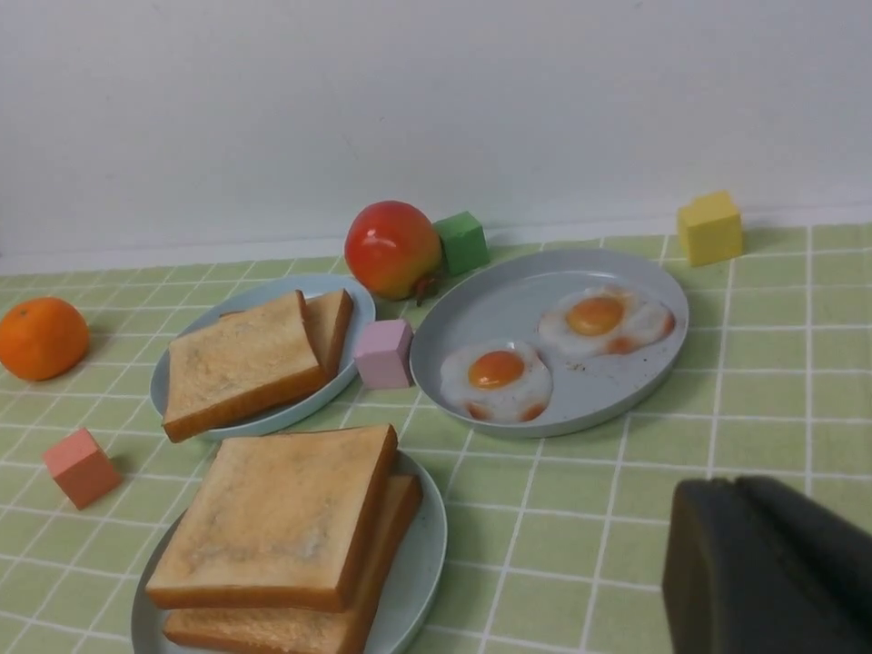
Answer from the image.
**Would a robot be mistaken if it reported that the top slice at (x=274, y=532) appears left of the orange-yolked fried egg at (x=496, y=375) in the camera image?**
no

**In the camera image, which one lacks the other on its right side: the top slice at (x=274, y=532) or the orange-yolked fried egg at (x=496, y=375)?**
the orange-yolked fried egg

